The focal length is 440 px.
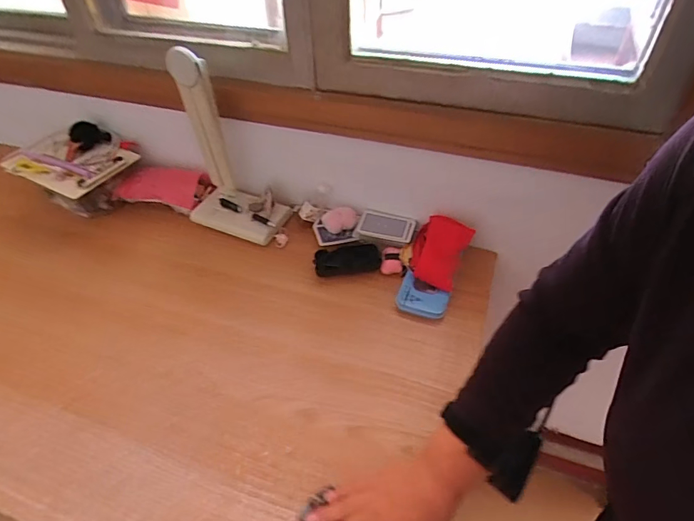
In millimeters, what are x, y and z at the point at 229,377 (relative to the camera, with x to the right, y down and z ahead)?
(-162, 162, 600)

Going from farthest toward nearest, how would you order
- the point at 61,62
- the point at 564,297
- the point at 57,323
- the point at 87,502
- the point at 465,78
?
the point at 61,62 → the point at 57,323 → the point at 465,78 → the point at 87,502 → the point at 564,297

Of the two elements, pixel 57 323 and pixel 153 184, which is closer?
pixel 57 323

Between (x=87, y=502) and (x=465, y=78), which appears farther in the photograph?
(x=465, y=78)

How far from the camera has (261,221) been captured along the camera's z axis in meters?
0.79

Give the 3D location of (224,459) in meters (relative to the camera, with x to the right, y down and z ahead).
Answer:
(-0.149, 0.242, 0.530)

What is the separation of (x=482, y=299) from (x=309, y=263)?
295 mm

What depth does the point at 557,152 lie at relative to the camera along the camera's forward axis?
0.63 metres

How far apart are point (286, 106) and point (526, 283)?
49.2cm

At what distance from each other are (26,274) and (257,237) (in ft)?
1.32

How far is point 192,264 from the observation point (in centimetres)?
74.6

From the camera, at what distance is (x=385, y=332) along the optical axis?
649 mm

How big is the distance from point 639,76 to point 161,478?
0.76 metres

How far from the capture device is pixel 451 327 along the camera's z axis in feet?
2.15

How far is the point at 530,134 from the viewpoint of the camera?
62.7 centimetres

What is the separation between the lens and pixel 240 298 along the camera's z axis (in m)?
0.70

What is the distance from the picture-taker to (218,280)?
724mm

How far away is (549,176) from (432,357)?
1.057ft

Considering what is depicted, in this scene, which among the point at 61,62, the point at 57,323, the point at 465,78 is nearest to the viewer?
the point at 465,78

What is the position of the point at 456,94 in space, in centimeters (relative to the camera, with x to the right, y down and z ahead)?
(15.7, -23.8, 62.6)

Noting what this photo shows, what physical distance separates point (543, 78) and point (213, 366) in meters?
0.60

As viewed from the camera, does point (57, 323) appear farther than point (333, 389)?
Yes

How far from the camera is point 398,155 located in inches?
27.45
